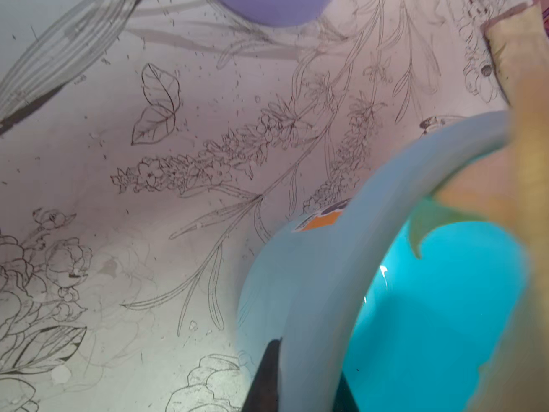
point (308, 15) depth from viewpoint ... 27 centimeters.
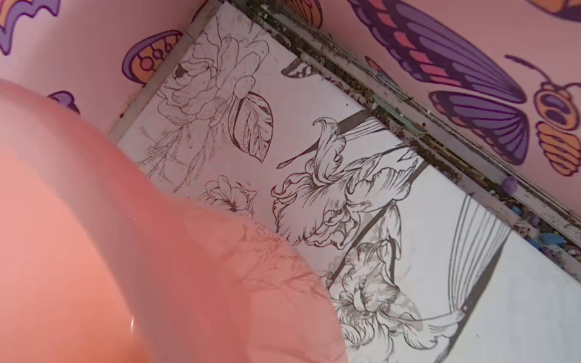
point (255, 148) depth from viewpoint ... 39 centimeters.
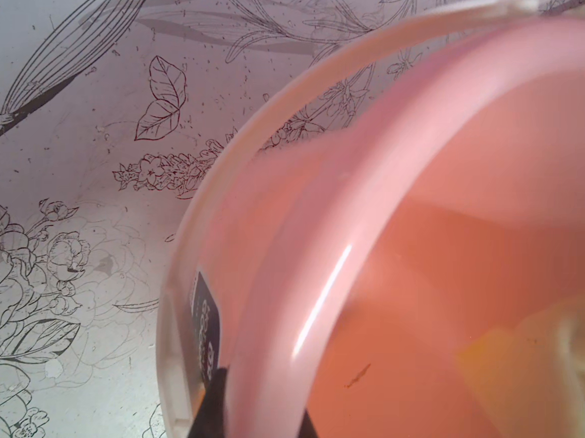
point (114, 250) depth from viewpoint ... 24 centimeters.
